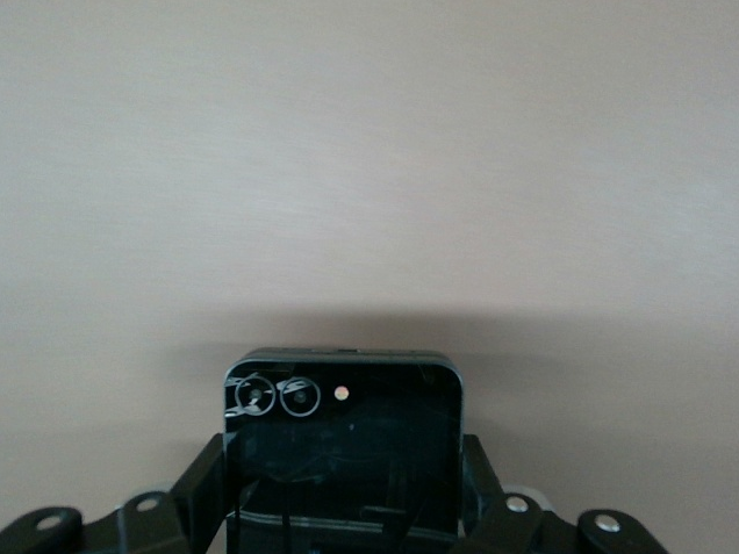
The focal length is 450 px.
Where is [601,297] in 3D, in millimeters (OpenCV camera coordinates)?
(95, 9, 183)

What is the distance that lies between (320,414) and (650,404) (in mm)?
144

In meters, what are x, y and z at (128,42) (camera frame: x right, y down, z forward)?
(-0.091, -0.089, 0.170)

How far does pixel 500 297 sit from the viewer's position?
18.1cm

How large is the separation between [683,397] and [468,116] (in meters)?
0.148

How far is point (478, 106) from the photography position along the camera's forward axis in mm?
177

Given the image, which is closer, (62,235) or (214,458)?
(214,458)

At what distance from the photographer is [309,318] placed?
17.8cm

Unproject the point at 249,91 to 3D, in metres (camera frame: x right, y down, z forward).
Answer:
(-0.046, -0.071, 0.173)

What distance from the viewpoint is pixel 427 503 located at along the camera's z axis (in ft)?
0.424

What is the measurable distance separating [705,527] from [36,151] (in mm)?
312

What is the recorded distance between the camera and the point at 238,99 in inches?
6.82

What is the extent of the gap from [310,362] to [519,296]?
0.311 feet

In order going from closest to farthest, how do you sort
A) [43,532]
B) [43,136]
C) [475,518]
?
[43,532]
[475,518]
[43,136]

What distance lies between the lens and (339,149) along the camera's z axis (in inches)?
6.93

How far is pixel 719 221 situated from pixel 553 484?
0.425 ft

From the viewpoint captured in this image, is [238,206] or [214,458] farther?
[238,206]

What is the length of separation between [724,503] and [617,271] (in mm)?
111

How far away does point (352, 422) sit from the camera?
0.426ft

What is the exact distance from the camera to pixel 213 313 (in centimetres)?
17.6

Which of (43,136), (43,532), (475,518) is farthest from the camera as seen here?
(43,136)

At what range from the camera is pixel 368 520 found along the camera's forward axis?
12.9cm

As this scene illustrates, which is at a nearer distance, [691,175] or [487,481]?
[487,481]
